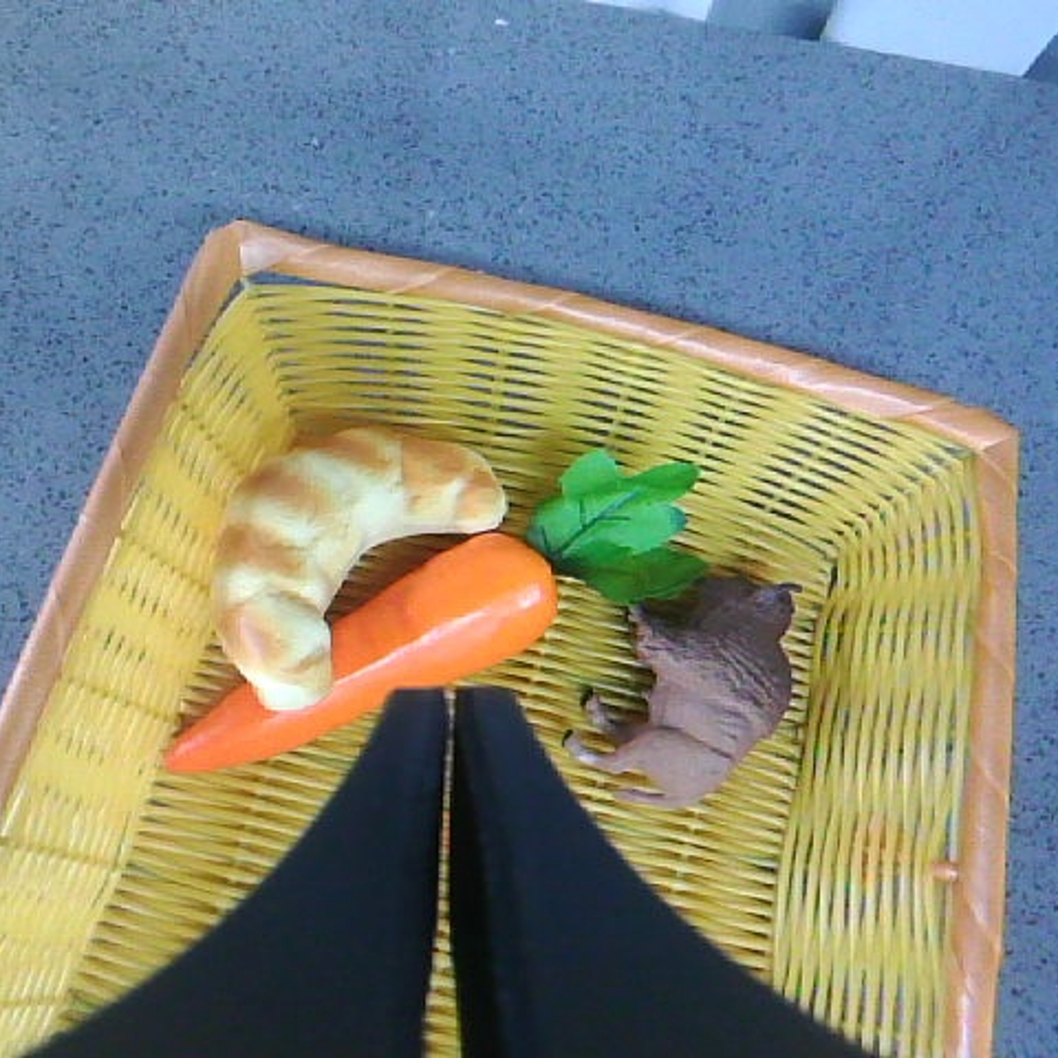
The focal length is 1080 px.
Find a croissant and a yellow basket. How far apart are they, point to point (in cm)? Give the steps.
Croissant: at (329, 549), depth ≈ 34.3 cm
Yellow basket: at (170, 419), depth ≈ 33.4 cm
Offset across the image ≈ 6.3 cm
Depth offset = 34.3 − 33.4 = 0.9 cm
Total distance = √(offset across the image² + depth offset²) = √(6.3² + 0.9²) = 6.4 cm
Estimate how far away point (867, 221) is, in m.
0.458
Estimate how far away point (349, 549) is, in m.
0.350
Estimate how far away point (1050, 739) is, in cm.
39.8
